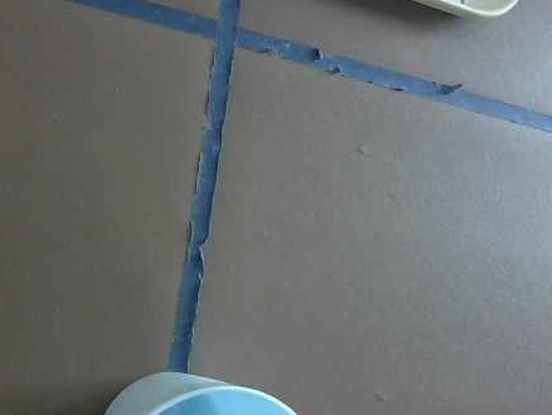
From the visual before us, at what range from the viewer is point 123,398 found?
22.9cm

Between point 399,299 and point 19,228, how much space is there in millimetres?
187

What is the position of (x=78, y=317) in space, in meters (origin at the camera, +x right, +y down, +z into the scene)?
(-0.083, 0.047, 0.242)

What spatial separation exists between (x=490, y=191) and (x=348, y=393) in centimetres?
13.8

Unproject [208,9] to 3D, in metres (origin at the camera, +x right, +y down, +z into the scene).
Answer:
(-0.032, -0.093, 0.276)

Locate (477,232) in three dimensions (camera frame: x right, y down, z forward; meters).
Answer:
(0.111, 0.014, 0.326)

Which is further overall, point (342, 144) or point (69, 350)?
point (342, 144)

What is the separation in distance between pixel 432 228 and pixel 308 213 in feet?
0.240

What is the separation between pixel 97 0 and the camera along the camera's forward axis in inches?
10.08

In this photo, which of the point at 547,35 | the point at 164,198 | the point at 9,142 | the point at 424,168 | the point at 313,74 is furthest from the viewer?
the point at 547,35

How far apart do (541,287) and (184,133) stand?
0.223m

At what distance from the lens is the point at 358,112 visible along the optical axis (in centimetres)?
30.3

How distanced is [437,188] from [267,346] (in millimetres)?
126

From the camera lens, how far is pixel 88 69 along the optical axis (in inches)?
9.93

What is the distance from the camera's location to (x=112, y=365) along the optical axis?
0.245 m

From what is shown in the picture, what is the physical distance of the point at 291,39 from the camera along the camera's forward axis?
0.955ft

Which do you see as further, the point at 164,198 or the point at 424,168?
the point at 424,168

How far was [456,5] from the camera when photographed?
31.6cm

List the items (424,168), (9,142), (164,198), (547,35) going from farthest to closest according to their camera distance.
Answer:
1. (547,35)
2. (424,168)
3. (164,198)
4. (9,142)

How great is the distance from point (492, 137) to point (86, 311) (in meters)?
0.237

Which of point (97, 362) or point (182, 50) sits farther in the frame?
point (182, 50)

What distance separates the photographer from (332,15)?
0.301 metres

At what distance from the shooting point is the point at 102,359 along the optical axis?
0.244 meters
